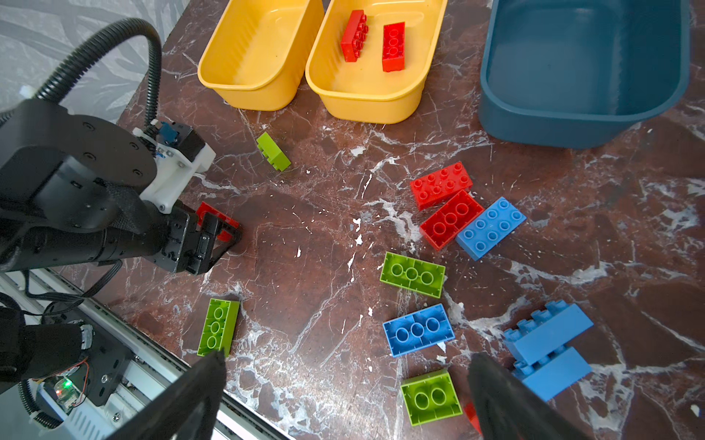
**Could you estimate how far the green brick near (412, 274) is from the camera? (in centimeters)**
The depth is 27.5 centimeters.

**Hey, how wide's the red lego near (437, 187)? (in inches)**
1.4 inches, roughly.

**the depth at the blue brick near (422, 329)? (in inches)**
Depth: 10.2 inches.

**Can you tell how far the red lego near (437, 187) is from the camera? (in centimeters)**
Close to 29.0 centimeters.

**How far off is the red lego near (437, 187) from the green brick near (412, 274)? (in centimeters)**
9.9 centimeters or so.

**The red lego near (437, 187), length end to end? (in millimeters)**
64 millimeters end to end.

